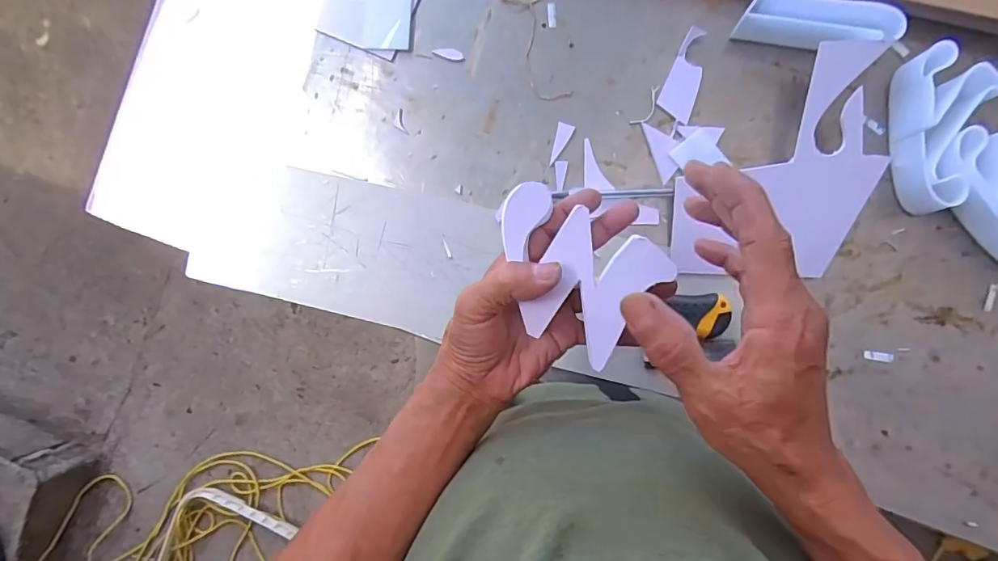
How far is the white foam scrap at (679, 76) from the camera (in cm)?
47.8
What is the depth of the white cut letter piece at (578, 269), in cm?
30.5
